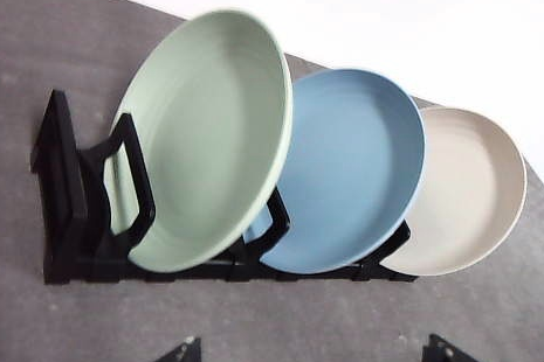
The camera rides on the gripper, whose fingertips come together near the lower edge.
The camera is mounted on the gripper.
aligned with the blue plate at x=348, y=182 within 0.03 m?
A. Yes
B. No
B.
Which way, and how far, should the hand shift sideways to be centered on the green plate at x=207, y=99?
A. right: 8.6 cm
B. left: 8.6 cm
B.
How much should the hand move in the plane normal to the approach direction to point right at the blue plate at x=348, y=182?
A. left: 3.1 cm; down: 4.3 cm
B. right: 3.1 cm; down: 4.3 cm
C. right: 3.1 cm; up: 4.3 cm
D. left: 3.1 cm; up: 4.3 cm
B.
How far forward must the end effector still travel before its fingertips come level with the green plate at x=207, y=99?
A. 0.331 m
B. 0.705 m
A.
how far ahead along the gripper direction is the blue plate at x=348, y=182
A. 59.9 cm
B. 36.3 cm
B.
